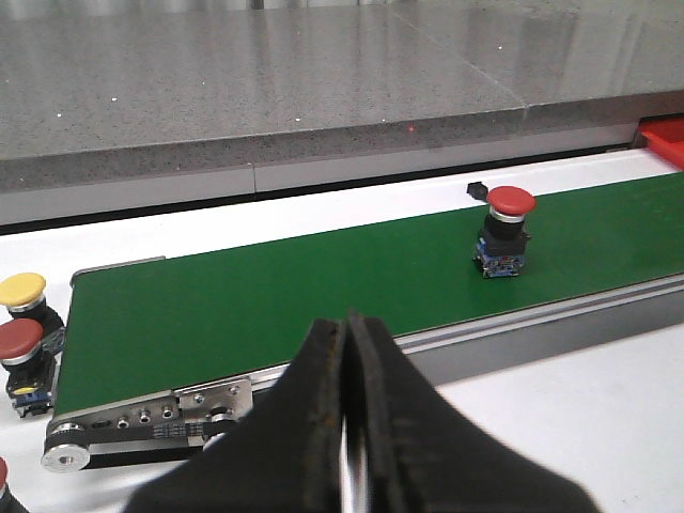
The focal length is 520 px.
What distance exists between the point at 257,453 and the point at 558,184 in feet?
2.404

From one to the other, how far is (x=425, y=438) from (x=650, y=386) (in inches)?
18.48

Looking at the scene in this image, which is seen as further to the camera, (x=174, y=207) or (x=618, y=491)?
(x=174, y=207)

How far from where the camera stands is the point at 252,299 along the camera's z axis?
43.8 centimetres

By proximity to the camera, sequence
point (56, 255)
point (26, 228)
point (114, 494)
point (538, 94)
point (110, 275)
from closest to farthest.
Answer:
point (114, 494) → point (110, 275) → point (56, 255) → point (26, 228) → point (538, 94)

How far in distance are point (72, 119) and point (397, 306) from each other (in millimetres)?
485

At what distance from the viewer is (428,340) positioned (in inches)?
16.24

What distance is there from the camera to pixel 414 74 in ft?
2.642

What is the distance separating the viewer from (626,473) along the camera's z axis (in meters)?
0.388

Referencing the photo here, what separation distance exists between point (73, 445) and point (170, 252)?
29.2cm

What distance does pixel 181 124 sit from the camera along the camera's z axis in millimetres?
647

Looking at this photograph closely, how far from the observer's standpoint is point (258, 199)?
69.6cm

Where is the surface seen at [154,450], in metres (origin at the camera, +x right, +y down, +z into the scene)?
(-0.130, 0.150, 0.364)

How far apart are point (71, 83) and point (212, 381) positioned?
22.94 inches

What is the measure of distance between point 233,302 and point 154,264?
0.092m

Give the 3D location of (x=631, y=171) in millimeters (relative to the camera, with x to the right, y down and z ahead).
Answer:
(413, -88, 757)

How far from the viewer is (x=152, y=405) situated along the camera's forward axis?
1.172ft

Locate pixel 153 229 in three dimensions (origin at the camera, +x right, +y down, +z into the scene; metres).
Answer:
(-0.228, -0.004, 0.632)

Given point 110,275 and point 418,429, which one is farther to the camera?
point 110,275

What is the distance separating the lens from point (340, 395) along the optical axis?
9.1 centimetres

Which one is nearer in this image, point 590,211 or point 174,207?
point 590,211

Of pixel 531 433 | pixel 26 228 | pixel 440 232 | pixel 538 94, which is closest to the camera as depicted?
pixel 531 433

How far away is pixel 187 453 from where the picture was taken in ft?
1.235
